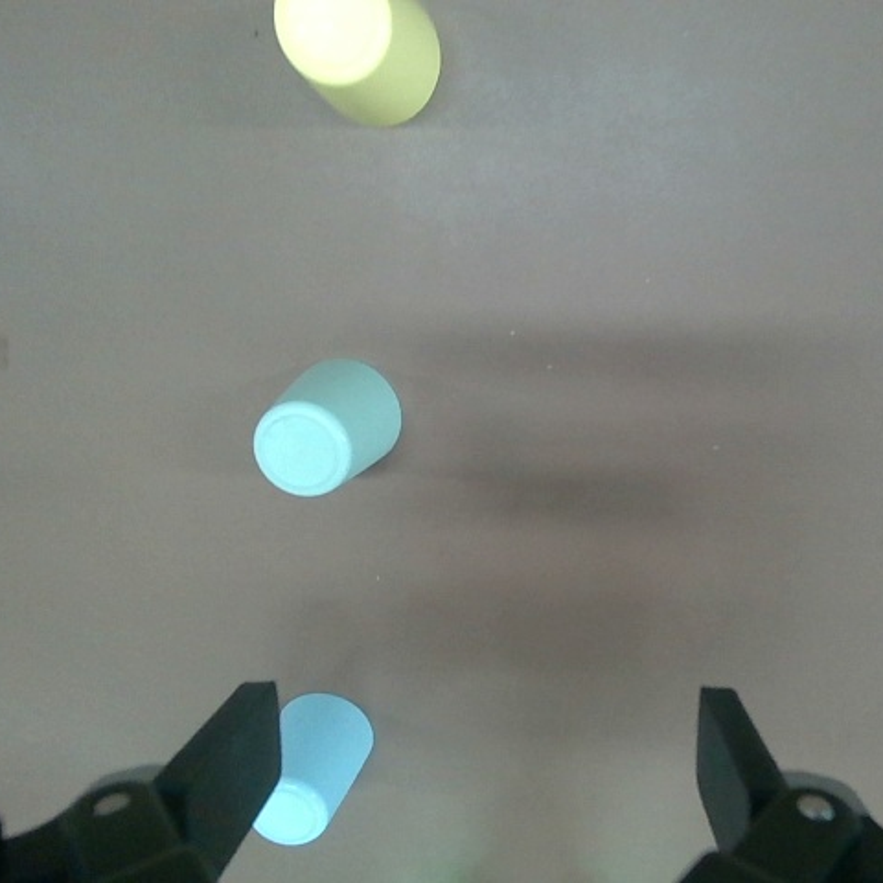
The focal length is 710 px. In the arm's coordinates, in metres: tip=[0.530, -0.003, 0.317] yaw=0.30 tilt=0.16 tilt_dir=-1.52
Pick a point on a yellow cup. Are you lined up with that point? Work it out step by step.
Yellow cup: pixel (357, 52)
Going straight down, the gripper lands at: (541, 404)
Error right in the picture: about -0.083 m
Error up in the picture: about 0.192 m
Picture right, in the arm's axes = (cos(yaw), sin(yaw)) = (cos(0.30), sin(0.30)) = (0.955, 0.296)
Picture up, in the arm's axes = (-sin(yaw), cos(yaw)) = (-0.296, 0.955)
Move = error right * picture right + error up * picture up = -0.083 * (0.955, 0.296) + 0.192 * (-0.296, 0.955) = (-0.136, 0.159) m
Target = tip + move = (0.530, -0.003) + (-0.136, 0.159) = (0.394, 0.156) m
Length of the move = sqrt((-0.136)^2 + 0.159^2) = 0.209 m
Lined up (within 0.02 m)? 0.209 >= 0.02, so no
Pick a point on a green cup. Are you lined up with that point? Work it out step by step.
Green cup: pixel (330, 427)
Going straight down, the gripper lands at: (541, 404)
Error right in the picture: about -0.114 m
Error up in the picture: about 0.006 m (as if seen from straight overhead; perspective puts the point's pixel below the landing spot)
Picture right, in the arm's axes = (cos(yaw), sin(yaw)) = (cos(0.30), sin(0.30)) = (0.955, 0.296)
Picture up, in the arm's axes = (-sin(yaw), cos(yaw)) = (-0.296, 0.955)
Move = error right * picture right + error up * picture up = -0.114 * (0.955, 0.296) + 0.006 * (-0.296, 0.955) = (-0.111, -0.028) m
Target = tip + move = (0.530, -0.003) + (-0.111, -0.028) = (0.419, -0.031) m
Length of the move = sqrt((-0.111)^2 + (-0.028)^2) = 0.114 m
Lined up (within 0.02 m)? 0.114 >= 0.02, so no
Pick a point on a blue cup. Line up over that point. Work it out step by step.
Blue cup: pixel (313, 769)
Going straight down, the gripper lands at: (541, 404)
Error right in the picture: about -0.158 m
Error up in the picture: about -0.246 m
Picture right, in the arm's axes = (cos(yaw), sin(yaw)) = (cos(0.30), sin(0.30)) = (0.955, 0.296)
Picture up, in the arm's axes = (-sin(yaw), cos(yaw)) = (-0.296, 0.955)
Move = error right * picture right + error up * picture up = -0.158 * (0.955, 0.296) + (-0.246) * (-0.296, 0.955) = (-0.078, -0.282) m
Target = tip + move = (0.530, -0.003) + (-0.078, -0.282) = (0.452, -0.285) m
Length of the move = sqrt((-0.078)^2 + (-0.282)^2) = 0.293 m
Lined up before the move (within 0.02 m)? 0.293 >= 0.02, so no
